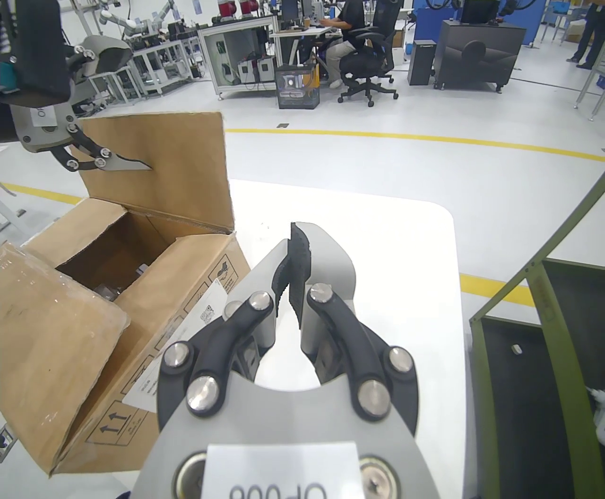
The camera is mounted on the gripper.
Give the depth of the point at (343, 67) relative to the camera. 96.6 inches.
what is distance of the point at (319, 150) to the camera 76.5 inches.
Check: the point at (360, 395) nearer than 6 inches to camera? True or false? True.
